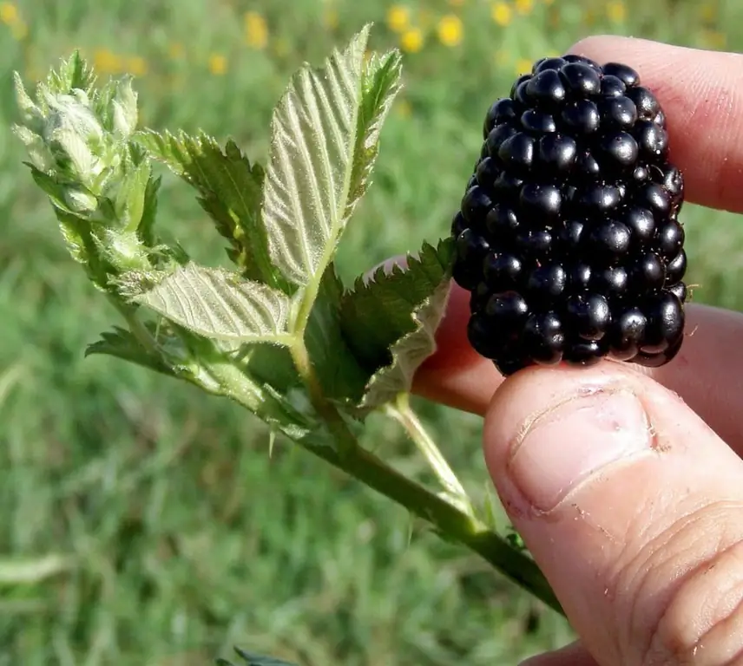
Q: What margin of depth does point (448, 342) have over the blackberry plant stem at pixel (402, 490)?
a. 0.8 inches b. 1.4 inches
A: b.
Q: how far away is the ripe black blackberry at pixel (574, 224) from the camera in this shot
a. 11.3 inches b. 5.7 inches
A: b.
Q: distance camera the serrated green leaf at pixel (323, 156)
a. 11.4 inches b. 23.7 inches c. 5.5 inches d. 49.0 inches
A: c.
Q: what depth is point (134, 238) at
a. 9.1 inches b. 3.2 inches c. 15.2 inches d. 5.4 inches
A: d.
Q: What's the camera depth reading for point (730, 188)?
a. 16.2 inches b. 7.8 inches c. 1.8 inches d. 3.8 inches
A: b.
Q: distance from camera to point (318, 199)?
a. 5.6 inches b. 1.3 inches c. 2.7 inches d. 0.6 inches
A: a.
